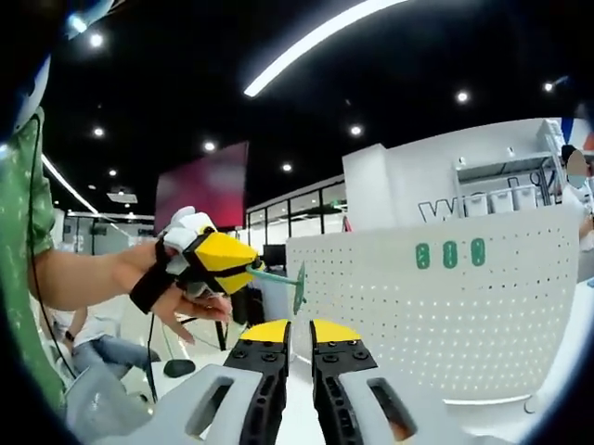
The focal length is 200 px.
Question: Range to the surface at column 309, row 349? Tell me briefly.
Answer: It's roughly 48 cm from the lens.

Question: How far is the surface at column 373, row 191 from where the picture was taken? Tell me briefly.
Answer: The camera is 260 cm from the surface at column 373, row 191.

Question: Which is the more faraway one, the surface at column 430, row 253 or the surface at column 174, row 323? Tell me briefly.
Answer: The surface at column 430, row 253 is further away.

Question: Guess how far the surface at column 197, row 172 is from the lens. Tell me briefly.
Answer: Somewhere near 77 cm.

Question: i need the depth for the surface at column 258, row 309
Tell me briefly.
Answer: Maybe 249 cm.

Question: Tell me how far it is between the surface at column 430, row 253 and the surface at column 373, row 191. Tell me briefly.
Answer: roughly 252 cm

Question: what is distance of the surface at column 243, row 306 to the camera
Tell me briefly.
Answer: The depth is 250 cm.

